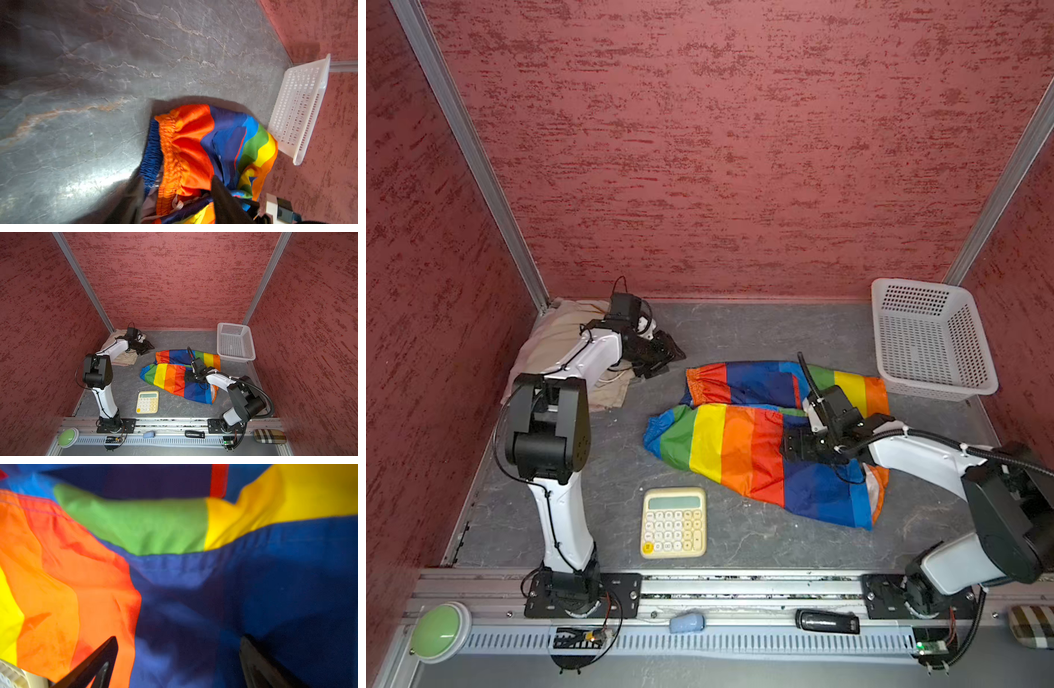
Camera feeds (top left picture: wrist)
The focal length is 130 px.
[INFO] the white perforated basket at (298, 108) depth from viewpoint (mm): 408
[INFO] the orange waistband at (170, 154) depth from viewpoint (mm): 164
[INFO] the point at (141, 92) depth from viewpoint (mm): 157
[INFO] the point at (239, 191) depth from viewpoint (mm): 319
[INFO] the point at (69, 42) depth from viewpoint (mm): 108
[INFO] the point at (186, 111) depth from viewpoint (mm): 185
